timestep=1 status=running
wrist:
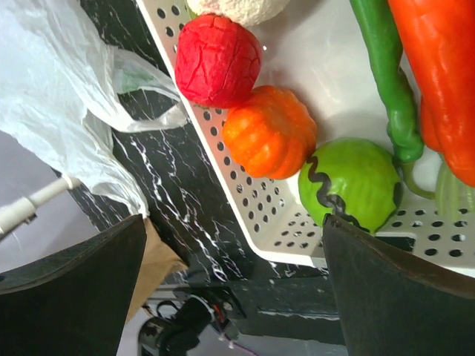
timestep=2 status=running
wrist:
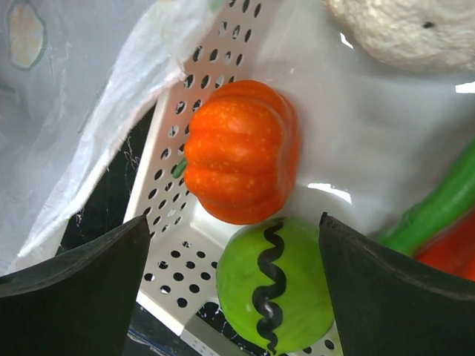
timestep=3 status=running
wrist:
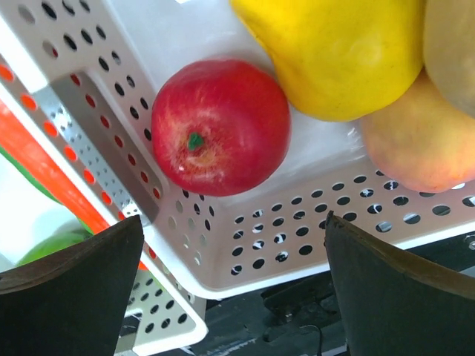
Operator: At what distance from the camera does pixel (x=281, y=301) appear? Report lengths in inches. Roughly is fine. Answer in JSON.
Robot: {"estimate_in": 12}
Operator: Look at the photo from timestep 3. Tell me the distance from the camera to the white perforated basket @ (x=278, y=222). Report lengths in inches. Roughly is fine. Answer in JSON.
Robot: {"estimate_in": 9}
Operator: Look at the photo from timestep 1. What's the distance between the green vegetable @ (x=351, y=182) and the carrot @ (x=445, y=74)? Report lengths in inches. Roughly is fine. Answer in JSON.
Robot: {"estimate_in": 3}
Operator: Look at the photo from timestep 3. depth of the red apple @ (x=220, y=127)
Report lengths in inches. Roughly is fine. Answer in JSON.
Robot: {"estimate_in": 6}
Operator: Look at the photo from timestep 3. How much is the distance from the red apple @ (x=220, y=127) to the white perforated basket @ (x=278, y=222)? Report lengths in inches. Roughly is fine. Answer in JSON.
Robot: {"estimate_in": 4}
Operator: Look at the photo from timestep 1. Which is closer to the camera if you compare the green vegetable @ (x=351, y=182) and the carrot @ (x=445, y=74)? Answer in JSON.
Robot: {"estimate": "carrot"}
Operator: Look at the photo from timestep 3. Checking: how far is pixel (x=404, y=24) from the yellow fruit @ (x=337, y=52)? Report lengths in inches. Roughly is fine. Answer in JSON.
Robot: {"estimate_in": 1}
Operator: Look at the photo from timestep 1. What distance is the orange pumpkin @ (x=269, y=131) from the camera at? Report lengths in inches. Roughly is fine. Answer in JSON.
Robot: {"estimate_in": 10}
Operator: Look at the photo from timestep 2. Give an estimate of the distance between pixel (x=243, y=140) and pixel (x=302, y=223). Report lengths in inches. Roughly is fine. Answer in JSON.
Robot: {"estimate_in": 3}
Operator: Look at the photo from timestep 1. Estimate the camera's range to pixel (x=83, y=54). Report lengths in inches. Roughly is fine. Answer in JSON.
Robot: {"estimate_in": 12}
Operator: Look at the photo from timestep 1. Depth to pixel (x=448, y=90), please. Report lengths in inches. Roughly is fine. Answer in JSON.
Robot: {"estimate_in": 7}
